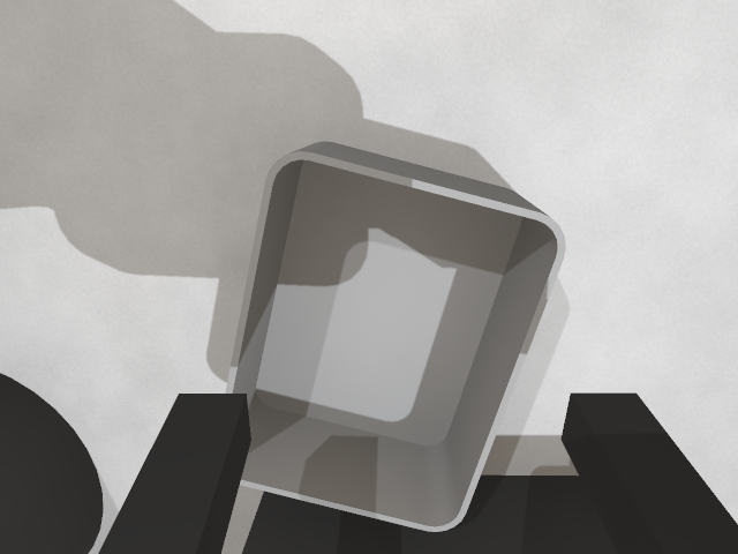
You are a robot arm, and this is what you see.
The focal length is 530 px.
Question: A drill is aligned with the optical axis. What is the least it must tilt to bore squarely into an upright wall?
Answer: 72 deg.

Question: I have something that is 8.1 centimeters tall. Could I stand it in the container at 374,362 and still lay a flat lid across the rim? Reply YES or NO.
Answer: NO.

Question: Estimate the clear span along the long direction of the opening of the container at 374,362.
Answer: 9.1 centimeters.

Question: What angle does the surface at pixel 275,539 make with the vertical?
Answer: 0 deg.

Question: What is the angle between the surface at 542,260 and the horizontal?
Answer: 90 deg.

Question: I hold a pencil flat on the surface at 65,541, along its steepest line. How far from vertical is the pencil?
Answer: 0 deg.

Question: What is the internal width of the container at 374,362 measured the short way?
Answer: 6.9 centimeters.

